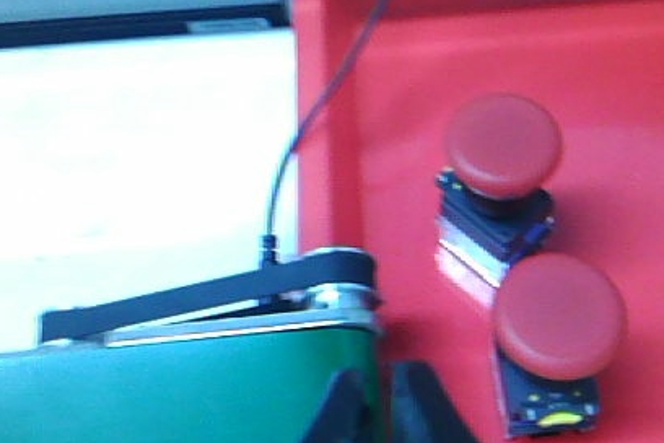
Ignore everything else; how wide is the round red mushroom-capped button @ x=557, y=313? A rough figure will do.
I'd put it at 4 cm.
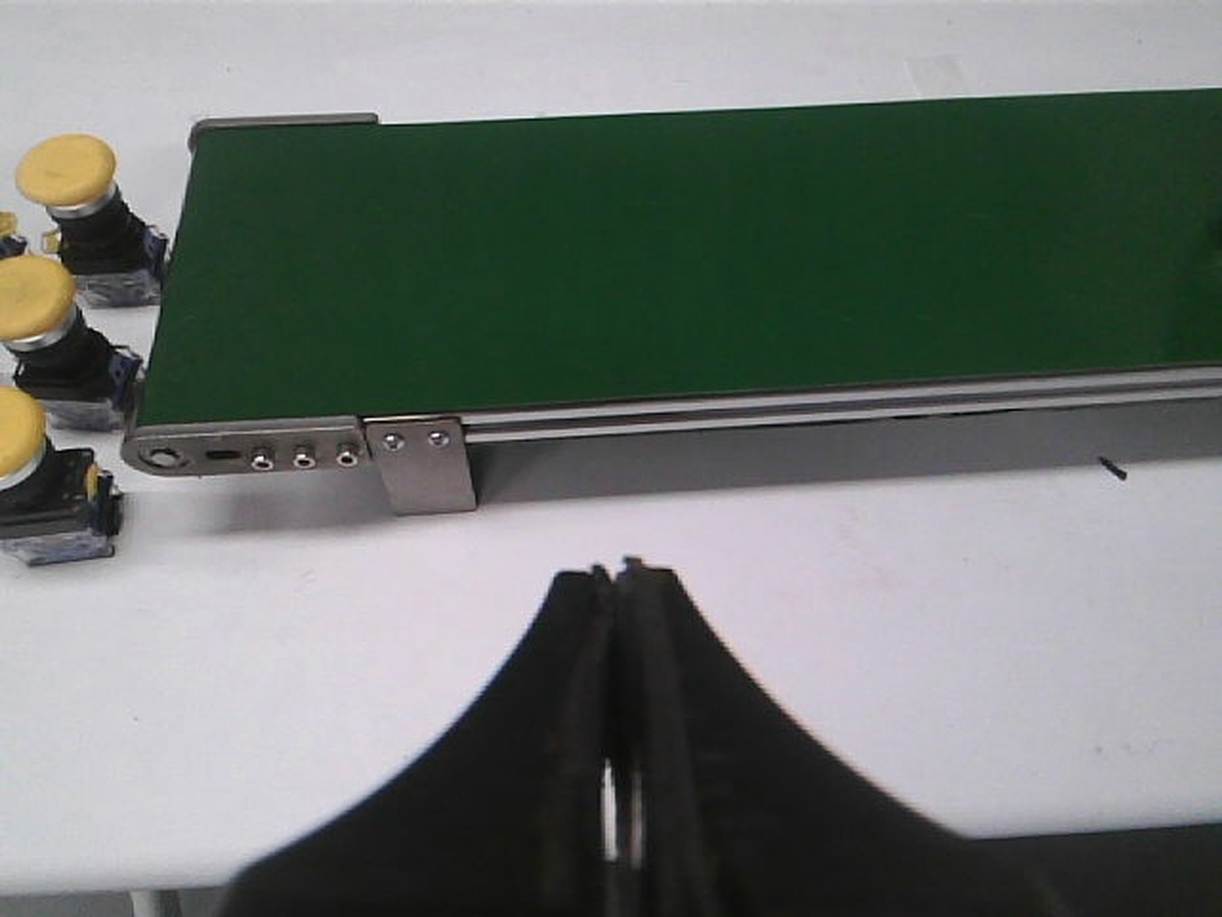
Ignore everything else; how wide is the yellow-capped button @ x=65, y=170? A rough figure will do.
I'd put it at 4 cm.
